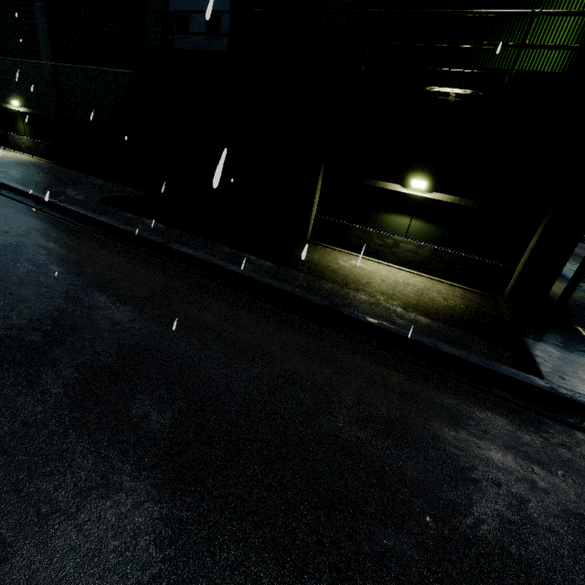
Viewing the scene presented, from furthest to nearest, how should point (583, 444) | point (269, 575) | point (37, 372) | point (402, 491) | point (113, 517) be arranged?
point (583, 444) > point (37, 372) > point (402, 491) > point (113, 517) > point (269, 575)

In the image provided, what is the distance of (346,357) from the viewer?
17.0 ft

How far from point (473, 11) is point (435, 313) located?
6.38 metres

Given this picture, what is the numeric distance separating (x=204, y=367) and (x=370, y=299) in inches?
204

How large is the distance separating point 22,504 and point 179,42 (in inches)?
609

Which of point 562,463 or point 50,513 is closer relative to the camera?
point 50,513

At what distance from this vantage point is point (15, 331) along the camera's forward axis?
4.26 m

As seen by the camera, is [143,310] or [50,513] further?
[143,310]

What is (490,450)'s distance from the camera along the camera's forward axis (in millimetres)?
3875

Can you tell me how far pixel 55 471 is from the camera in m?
2.70

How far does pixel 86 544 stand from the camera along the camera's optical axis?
2.28 m

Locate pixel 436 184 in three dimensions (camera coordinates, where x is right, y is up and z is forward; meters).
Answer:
(4.66, 3.50, 9.46)

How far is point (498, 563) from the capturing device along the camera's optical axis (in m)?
2.68

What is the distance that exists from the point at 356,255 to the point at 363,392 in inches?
291

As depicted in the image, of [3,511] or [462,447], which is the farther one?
[462,447]

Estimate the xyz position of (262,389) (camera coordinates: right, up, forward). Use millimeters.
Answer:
(-417, -1368, 4109)

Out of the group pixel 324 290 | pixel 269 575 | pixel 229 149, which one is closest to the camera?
pixel 269 575

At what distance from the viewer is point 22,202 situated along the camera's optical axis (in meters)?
9.82

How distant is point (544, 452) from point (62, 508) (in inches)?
221

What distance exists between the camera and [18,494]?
98.0 inches

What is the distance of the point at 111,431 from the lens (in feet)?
10.3

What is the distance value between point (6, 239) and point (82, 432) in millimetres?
6786

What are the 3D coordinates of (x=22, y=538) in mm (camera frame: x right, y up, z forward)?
(-2065, -1883, 2236)
